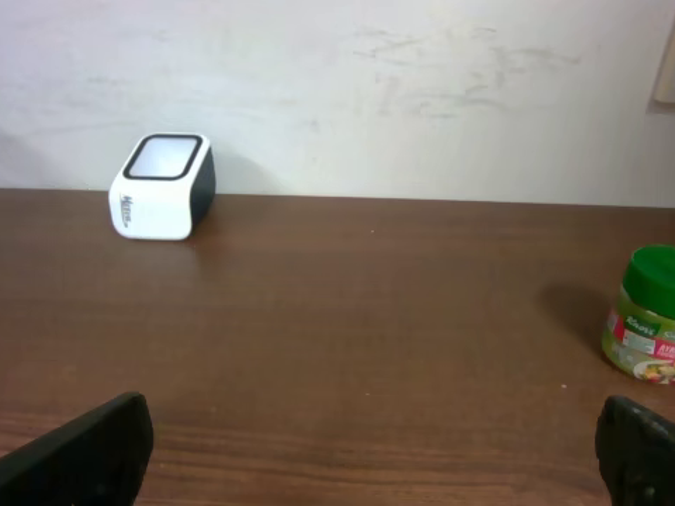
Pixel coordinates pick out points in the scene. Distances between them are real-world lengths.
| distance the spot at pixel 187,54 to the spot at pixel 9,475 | 0.582 metres |
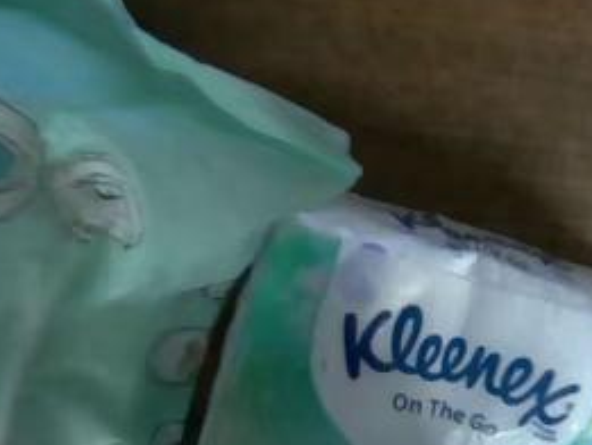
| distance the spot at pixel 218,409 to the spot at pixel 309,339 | 0.017 metres |
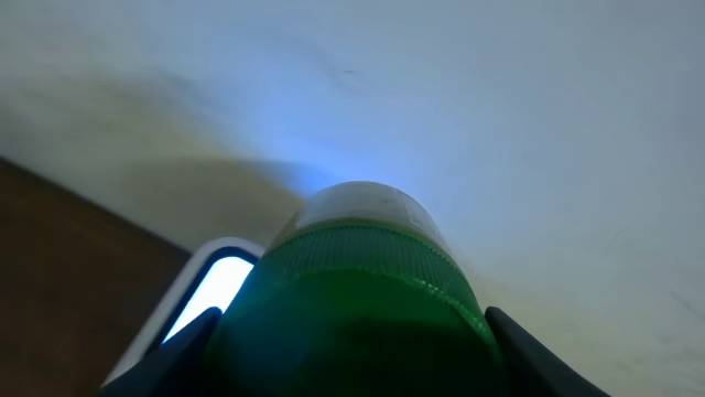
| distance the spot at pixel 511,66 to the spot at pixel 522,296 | 0.155 metres |
